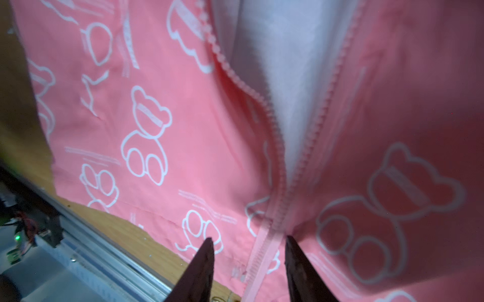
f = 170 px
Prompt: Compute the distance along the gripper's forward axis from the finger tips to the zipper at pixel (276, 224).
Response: approx. 0.9 cm

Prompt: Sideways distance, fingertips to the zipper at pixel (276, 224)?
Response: right by 1.9 cm

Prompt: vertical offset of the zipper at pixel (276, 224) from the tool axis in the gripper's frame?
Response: up by 0.6 cm

